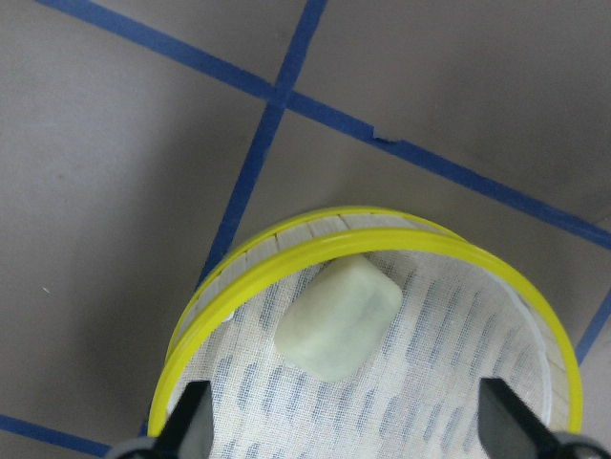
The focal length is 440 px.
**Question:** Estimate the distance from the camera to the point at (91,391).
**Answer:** 263 millimetres

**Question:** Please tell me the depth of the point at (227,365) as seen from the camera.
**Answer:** 239 millimetres

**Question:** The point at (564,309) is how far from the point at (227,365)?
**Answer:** 214 millimetres

